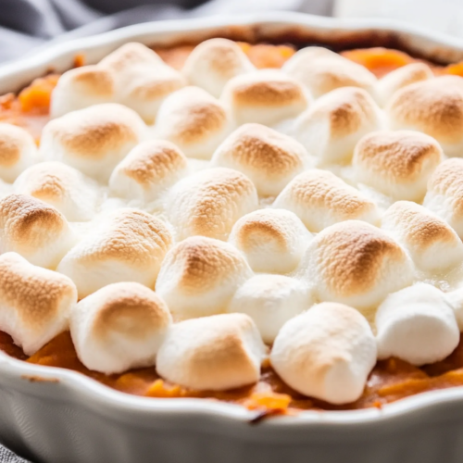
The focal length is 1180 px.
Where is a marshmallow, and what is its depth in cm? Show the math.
Position in the image: (356, 265)
Edge pixels: (302, 258), (412, 272)
Apparent size = sqrt((412 - 302)^2 + (272 - 258)^2) = 111 px
True size ≈ 2.9 cm
Depth = focal length * true size / apparent size = 1180 * 2.9 / 111 = 30.8 cm
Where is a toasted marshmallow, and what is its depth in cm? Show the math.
Position in the image: (118, 252)
Edge pixels: (65, 274), (168, 230)
Apparent size = sqrt((168 - 65)^2 + (274 - 230)^2) = 112 px
True size ≈ 3.1 cm
Depth = focal length * true size / apparent size = 1180 * 3.1 / 112 = 32.7 cm
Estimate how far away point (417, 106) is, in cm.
37.6
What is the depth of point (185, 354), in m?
0.29
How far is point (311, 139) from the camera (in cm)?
37.4
